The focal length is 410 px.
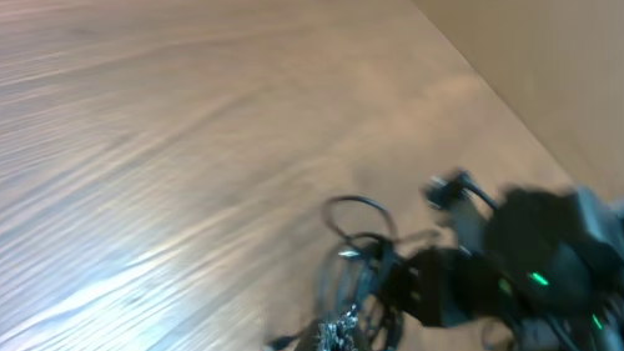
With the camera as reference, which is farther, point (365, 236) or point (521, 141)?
point (521, 141)

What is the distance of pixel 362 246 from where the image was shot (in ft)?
1.62

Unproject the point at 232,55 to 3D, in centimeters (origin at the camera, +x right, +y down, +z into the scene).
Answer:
(-10.8, -16.5, 57.7)

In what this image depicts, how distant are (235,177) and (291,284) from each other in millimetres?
137

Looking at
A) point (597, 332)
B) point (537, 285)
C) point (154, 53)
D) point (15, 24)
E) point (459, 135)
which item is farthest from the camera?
point (459, 135)

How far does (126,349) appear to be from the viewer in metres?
0.34

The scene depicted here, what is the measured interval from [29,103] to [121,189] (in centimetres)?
12.1

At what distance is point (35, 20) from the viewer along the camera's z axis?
46.4 centimetres

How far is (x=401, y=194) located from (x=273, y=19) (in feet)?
1.13

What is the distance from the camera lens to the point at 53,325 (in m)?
0.32

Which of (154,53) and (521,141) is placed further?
(521,141)

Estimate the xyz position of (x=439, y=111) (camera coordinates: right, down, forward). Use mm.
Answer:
(240, -119, 752)

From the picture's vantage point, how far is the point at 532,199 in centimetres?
23.9

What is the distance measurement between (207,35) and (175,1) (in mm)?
65

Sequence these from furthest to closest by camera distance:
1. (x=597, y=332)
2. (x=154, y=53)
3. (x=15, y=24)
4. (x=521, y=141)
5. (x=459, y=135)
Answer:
(x=521, y=141), (x=459, y=135), (x=154, y=53), (x=15, y=24), (x=597, y=332)

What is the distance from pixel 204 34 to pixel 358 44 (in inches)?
11.50

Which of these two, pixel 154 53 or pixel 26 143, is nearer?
pixel 26 143

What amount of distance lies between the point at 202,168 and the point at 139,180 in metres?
0.07

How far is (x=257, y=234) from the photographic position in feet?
1.46

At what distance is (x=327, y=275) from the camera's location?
1.499 feet

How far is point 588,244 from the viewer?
0.21 metres

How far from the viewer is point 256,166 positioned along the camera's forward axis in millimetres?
493

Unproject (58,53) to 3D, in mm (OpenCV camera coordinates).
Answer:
(-270, -130, 455)
